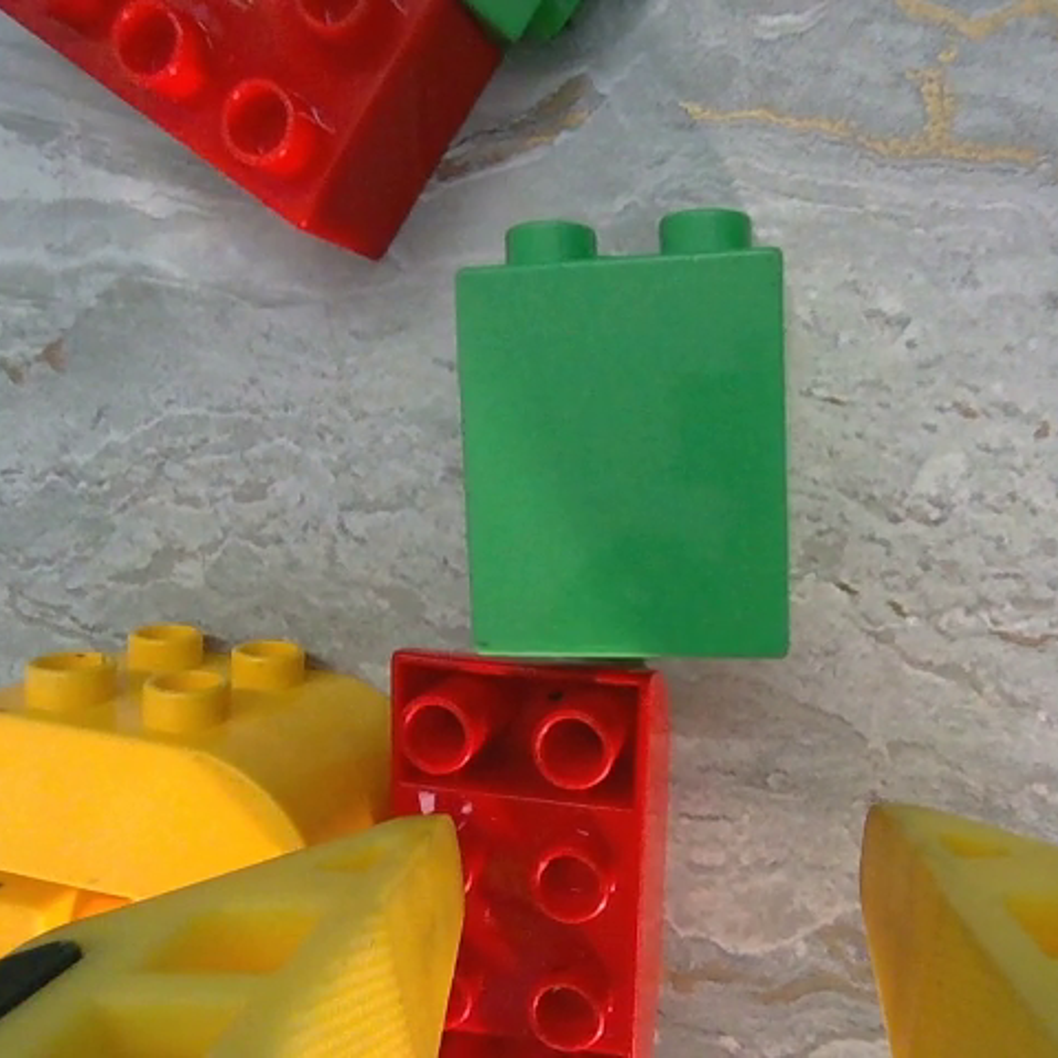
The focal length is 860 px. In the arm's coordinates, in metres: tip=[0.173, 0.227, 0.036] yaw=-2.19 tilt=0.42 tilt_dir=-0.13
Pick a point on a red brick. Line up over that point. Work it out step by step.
Red brick: at (532, 838)
Spot straight below the gripper: (687, 801)
Gap right in the image ≈ -0.017 m
Gap up in the image ≈ -0.001 m
Image right, in the arm's axes = (cos(yaw), sin(yaw)) = (cos(-2.19), sin(-2.19)) = (-0.580, -0.814)
Image up, in the arm's axes = (-sin(yaw), cos(yaw)) = (0.814, -0.580)
Move = gap right · image right + gap up · image up = -0.017 · (-0.580, -0.814) + (-0.001) · (0.814, -0.580) = (0.009, 0.014) m
Target = tip + move = (0.173, 0.227) + (0.009, 0.014) = (0.182, 0.241) m
Distance to move = √(0.009² + 0.014²) = 0.017 m
Already lined up (within 0.02 m)? 0.017 < 0.02, so yes
